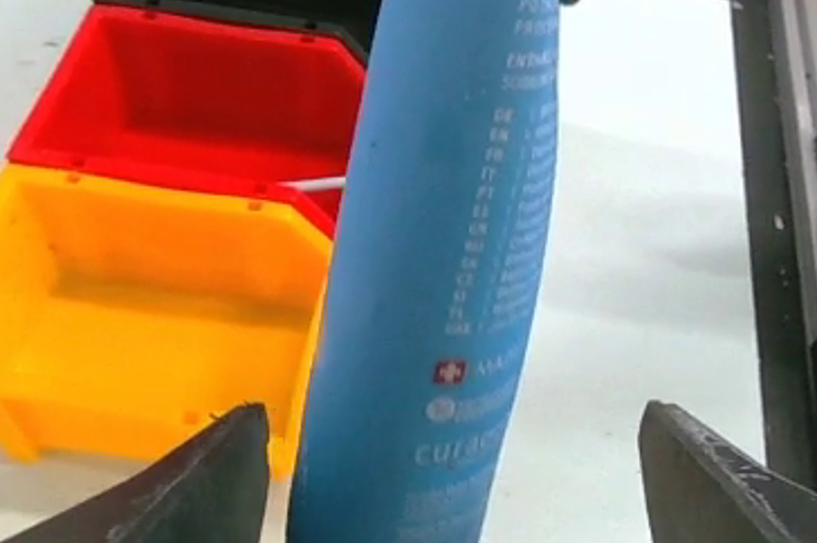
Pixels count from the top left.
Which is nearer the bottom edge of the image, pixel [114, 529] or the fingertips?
Pixel [114, 529].
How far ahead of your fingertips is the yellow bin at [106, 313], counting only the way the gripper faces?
About 8.4in.
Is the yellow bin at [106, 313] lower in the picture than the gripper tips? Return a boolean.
False.
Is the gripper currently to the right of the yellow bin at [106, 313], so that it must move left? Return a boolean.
True
